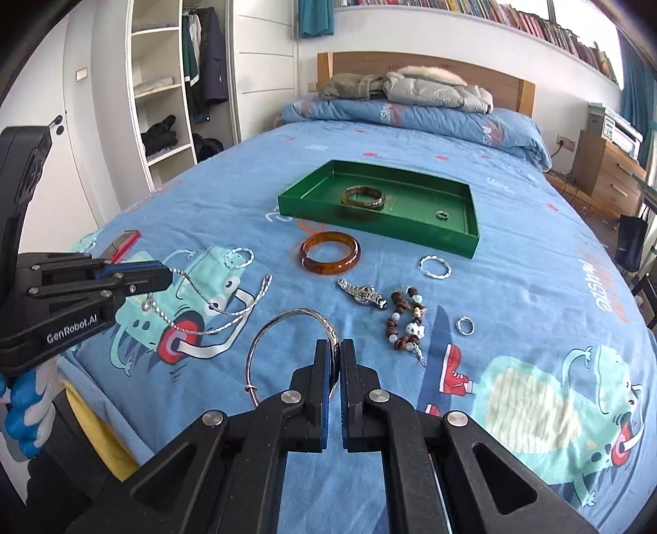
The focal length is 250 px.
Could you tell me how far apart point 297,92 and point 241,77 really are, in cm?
Approximately 67.4 cm.

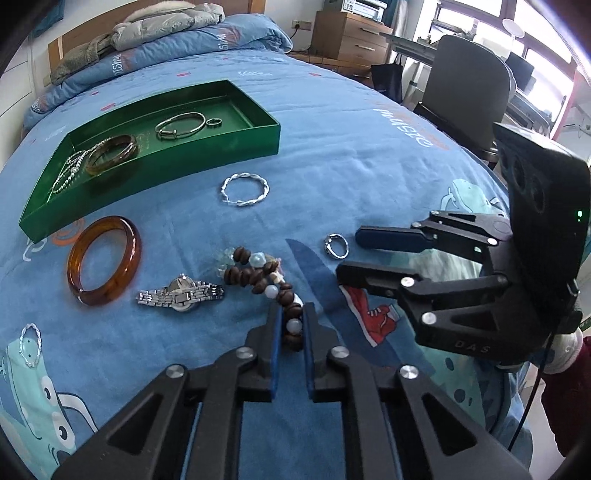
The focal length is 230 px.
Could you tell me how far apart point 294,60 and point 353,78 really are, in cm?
Approximately 93.4 cm.

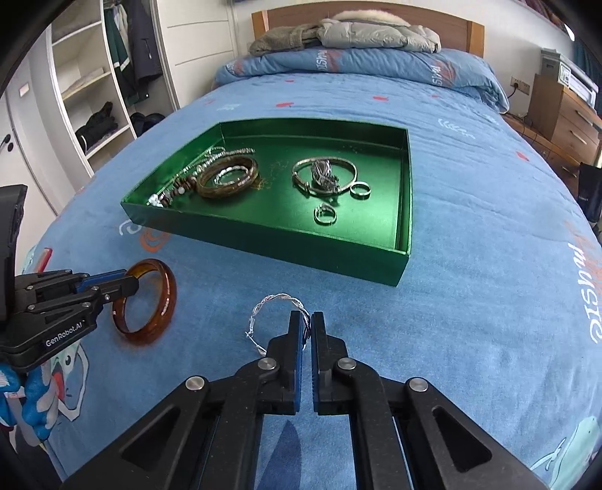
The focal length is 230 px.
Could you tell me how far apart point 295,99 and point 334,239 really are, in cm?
Approximately 51.9 cm.

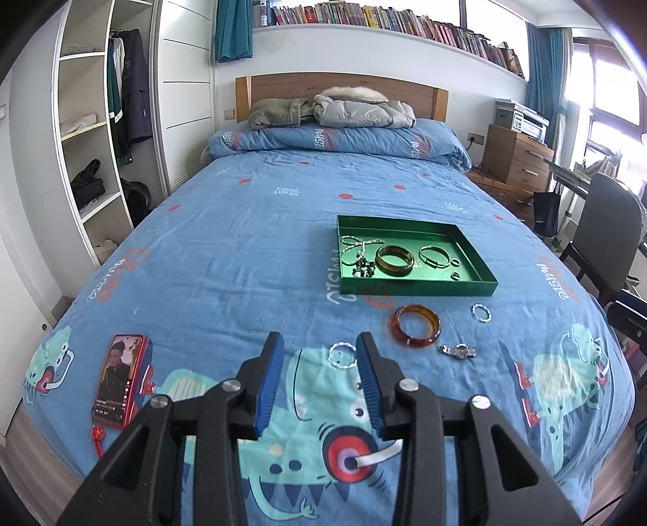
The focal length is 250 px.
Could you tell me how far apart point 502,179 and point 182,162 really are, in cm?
Approximately 226.0 cm.

